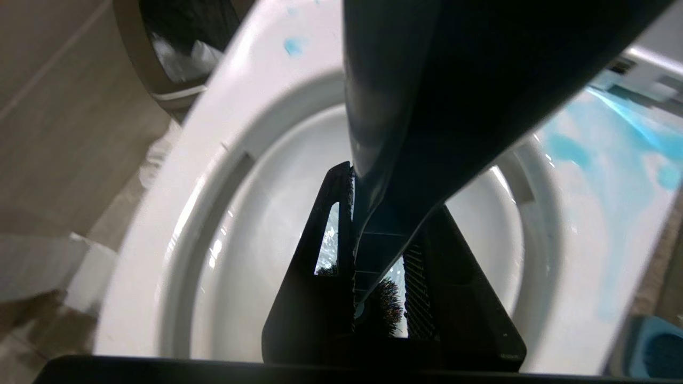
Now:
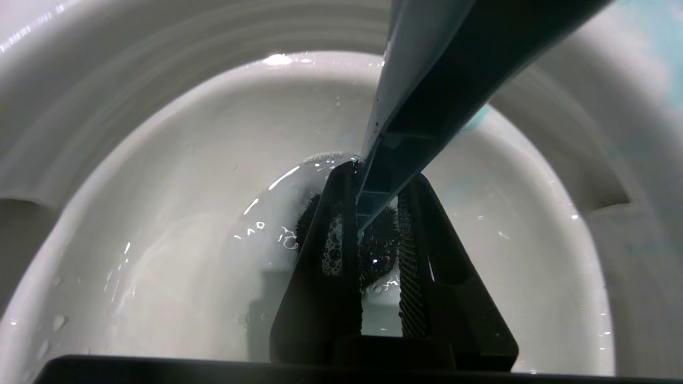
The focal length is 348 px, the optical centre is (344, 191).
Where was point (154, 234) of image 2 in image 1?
[289, 187]
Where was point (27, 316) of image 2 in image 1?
[240, 210]
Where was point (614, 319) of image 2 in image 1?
[523, 260]
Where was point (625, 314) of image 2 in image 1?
[527, 257]
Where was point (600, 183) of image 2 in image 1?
[525, 190]
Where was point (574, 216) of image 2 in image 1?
[515, 208]
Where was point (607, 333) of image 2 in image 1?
[519, 267]
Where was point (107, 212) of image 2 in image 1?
[275, 170]
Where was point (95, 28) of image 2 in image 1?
[302, 90]
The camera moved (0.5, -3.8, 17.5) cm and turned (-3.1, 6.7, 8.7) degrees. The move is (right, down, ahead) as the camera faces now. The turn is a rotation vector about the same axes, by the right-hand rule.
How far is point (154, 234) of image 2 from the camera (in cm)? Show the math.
In image 1: (289, 187)
Lens distortion: small
Without the rotation = (289, 187) rotated by (3.1, -6.7, -8.7) degrees = (245, 180)
Disparity in x = 245 - 154 = 91 px
Pixels from centre = 245 - 344 = -99 px
Depth = (focal length * move right - pixels from centre * move ahead) / disparity = (348 * 0.5 - (-99) * 17.5) / 91 = (174 - (-1732.5)) / 91 = 1906.5 / 91 = 21.0 cm
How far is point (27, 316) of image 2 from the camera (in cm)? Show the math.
In image 1: (240, 210)
Lens distortion: small
Without the rotation = (240, 210) rotated by (3.1, -6.7, -8.7) degrees = (197, 211)
Disparity in x = 197 - 27 = 170 px
Pixels from centre = 197 - 344 = -147 px
Depth = (focal length * move right - pixels from centre * move ahead) / disparity = (348 * 0.5 - (-147) * 17.5) / 170 = (174 - (-2572.5)) / 170 = 2746.5 / 170 = 16.2 cm
